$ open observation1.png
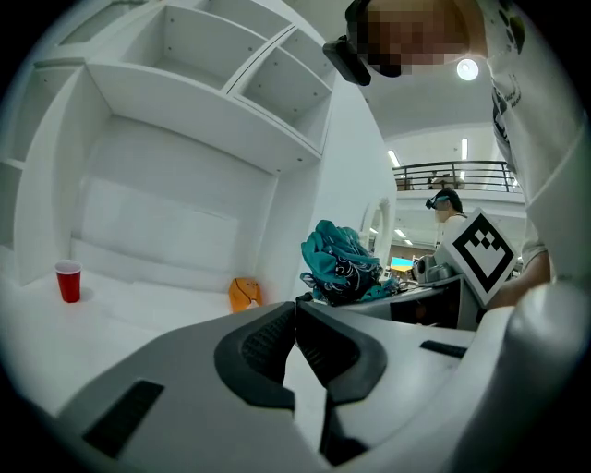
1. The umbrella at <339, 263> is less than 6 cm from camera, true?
Nope.
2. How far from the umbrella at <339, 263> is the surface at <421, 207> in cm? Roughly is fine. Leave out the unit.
479
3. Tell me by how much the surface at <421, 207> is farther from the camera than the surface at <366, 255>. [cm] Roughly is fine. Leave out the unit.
302
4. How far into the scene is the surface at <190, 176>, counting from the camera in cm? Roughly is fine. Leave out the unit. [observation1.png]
41
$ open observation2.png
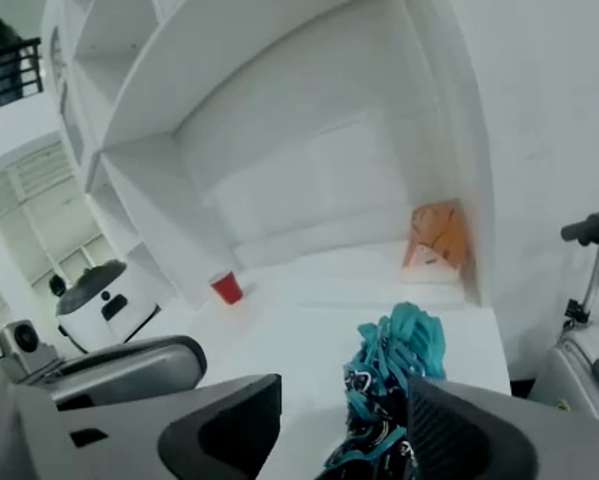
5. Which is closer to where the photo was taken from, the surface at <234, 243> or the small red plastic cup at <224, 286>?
small red plastic cup at <224, 286>
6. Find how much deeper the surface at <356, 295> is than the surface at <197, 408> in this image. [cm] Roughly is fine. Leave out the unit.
32
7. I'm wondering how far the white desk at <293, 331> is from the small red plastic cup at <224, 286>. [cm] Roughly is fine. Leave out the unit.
27
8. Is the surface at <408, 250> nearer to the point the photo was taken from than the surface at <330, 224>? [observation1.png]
Nope.
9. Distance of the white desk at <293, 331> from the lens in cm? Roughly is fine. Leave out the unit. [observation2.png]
38
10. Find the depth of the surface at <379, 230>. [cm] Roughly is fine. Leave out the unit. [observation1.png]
149
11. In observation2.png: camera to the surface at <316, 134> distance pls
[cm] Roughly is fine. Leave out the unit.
51
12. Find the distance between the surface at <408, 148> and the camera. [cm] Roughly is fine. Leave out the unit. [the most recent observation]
42
